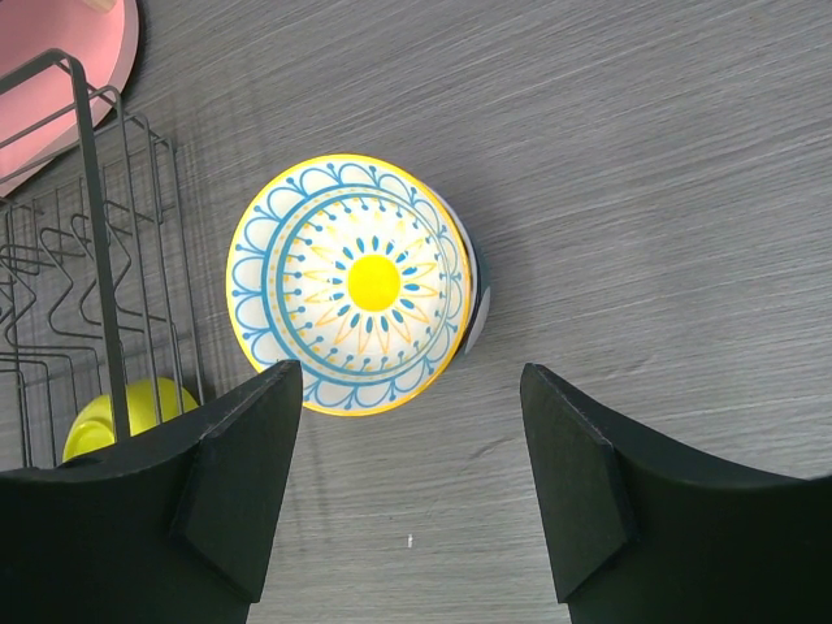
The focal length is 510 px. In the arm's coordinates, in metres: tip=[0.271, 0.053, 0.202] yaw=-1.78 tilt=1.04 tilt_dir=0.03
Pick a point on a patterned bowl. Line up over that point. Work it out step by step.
Patterned bowl: at (347, 276)
Spot straight below the gripper: (523, 374)
Error right in the image ≈ -0.082 m
Error up in the image ≈ 0.053 m
Image right, in the arm's axes = (cos(yaw), sin(yaw)) = (cos(-1.78), sin(-1.78)) = (-0.208, -0.978)
Image up, in the arm's axes = (-sin(yaw), cos(yaw)) = (0.978, -0.208)
Move = error right × image right + error up × image up = -0.082 × (-0.208, -0.978) + 0.053 × (0.978, -0.208) = (0.069, 0.069) m
Target = tip + move = (0.271, 0.053) + (0.069, 0.069) = (0.340, 0.122) m
Length of the move = √(0.069² + 0.069²) = 0.098 m
Lined up before moving (within 0.02 m)? 0.098 ≥ 0.02, so no
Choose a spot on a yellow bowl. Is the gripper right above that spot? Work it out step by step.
Yellow bowl: at (91, 434)
Spot straight below the gripper: (523, 374)
Error right in the image ≈ -0.284 m
Error up in the image ≈ -0.045 m
Image right, in the arm's axes = (cos(yaw), sin(yaw)) = (cos(-1.78), sin(-1.78)) = (-0.208, -0.978)
Image up, in the arm's axes = (-sin(yaw), cos(yaw)) = (0.978, -0.208)
Move = error right × image right + error up × image up = -0.284 × (-0.208, -0.978) + (-0.045) × (0.978, -0.208) = (0.015, 0.287) m
Target = tip + move = (0.271, 0.053) + (0.015, 0.287) = (0.286, 0.340) m
Length of the move = √(0.015² + 0.287²) = 0.287 m
Lined up (within 0.02 m)? 0.287 ≥ 0.02, so no
